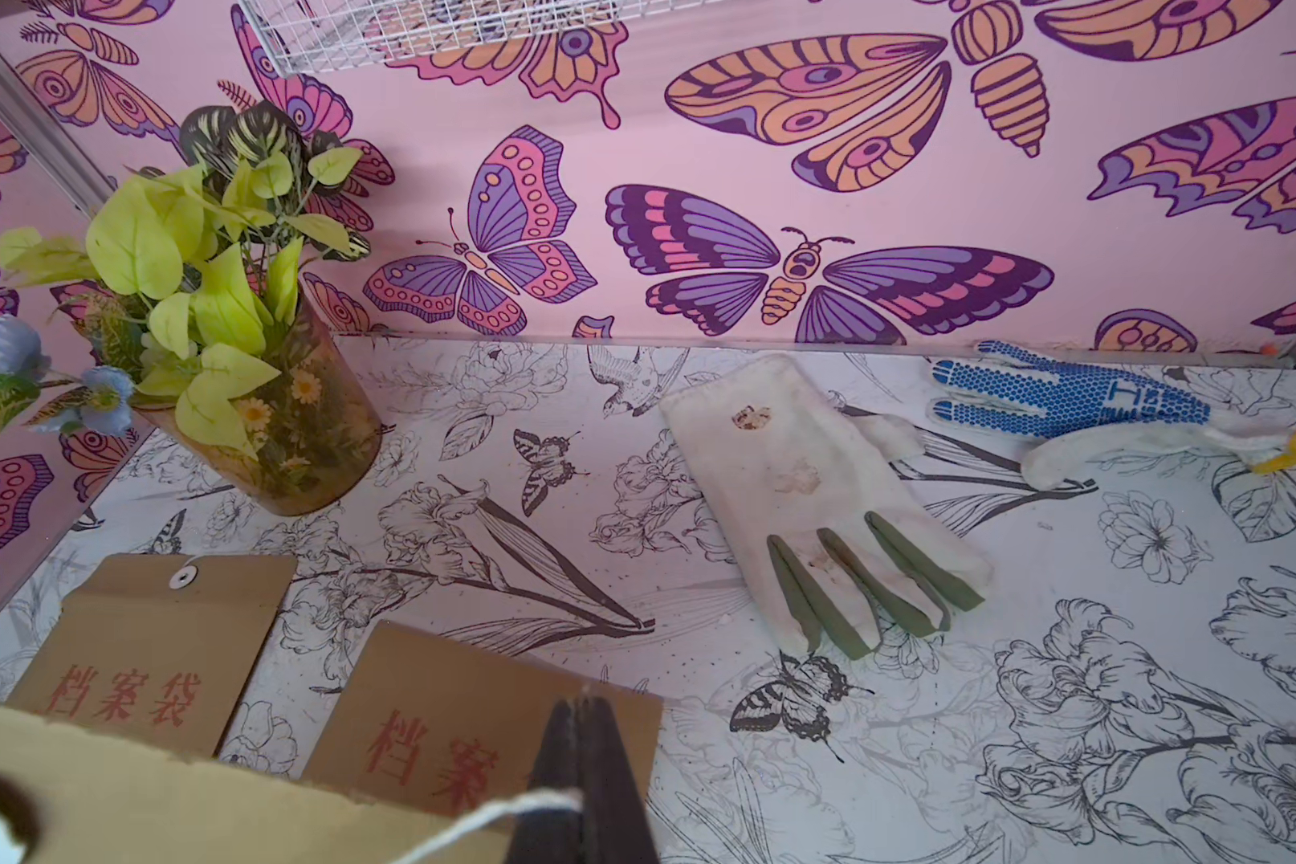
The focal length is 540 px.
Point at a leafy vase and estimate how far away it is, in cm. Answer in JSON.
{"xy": [311, 418], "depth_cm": 48.8}
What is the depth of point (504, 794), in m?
0.35
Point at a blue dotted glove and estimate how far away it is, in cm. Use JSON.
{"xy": [1028, 395], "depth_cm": 43.1}
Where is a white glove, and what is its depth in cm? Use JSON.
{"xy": [829, 531], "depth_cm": 40.5}
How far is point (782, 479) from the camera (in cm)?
44.3
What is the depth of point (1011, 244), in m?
0.44
